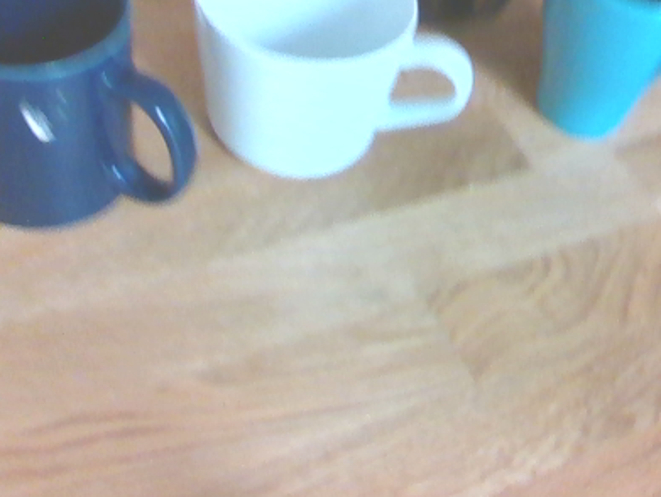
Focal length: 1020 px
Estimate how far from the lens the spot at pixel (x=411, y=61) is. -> Looks like 44.7 cm.
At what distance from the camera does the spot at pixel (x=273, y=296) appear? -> I'd estimate 44.5 cm.
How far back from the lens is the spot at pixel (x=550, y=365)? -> Its depth is about 44.3 cm.
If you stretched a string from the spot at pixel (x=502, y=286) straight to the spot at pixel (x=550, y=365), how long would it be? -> I get 4.4 cm.
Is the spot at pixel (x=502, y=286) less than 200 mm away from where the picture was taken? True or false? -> false
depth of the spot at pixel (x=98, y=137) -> Maybe 42.0 cm.
